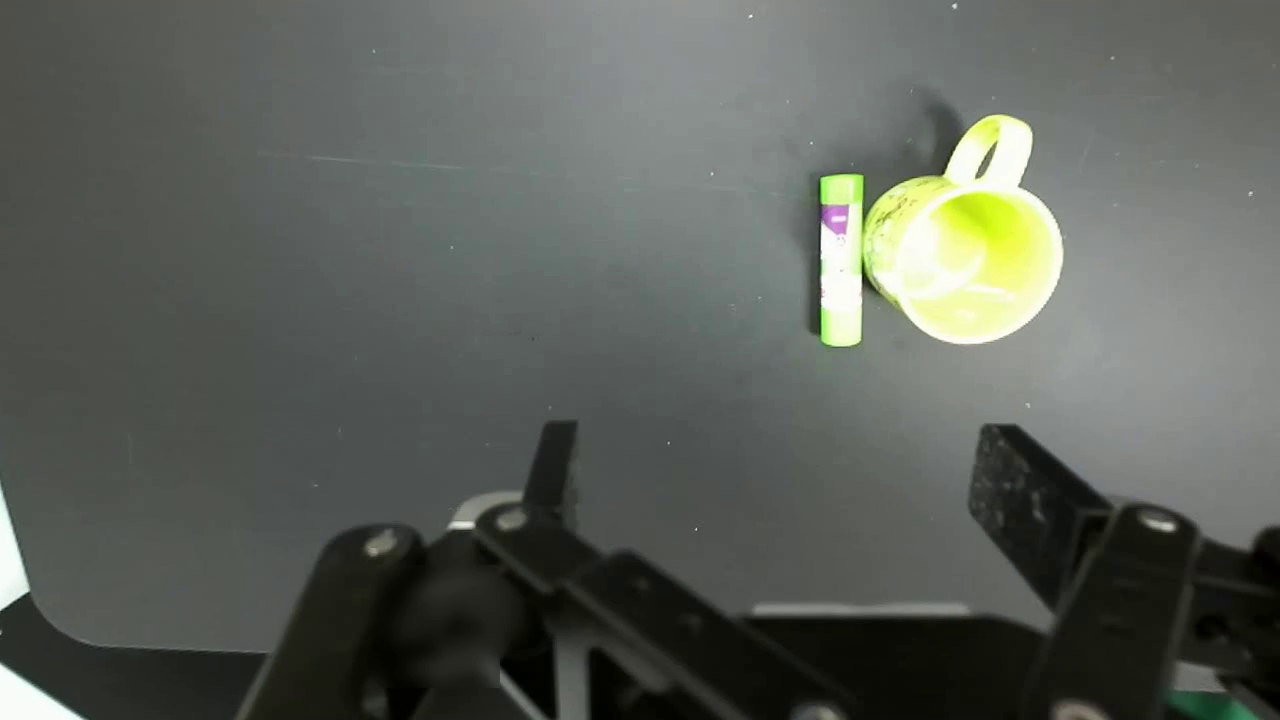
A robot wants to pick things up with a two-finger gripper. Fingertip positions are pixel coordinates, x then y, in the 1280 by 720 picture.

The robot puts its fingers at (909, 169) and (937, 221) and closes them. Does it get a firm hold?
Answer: Yes

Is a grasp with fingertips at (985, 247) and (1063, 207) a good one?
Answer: Yes

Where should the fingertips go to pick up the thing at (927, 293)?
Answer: [[928, 163], [931, 226]]

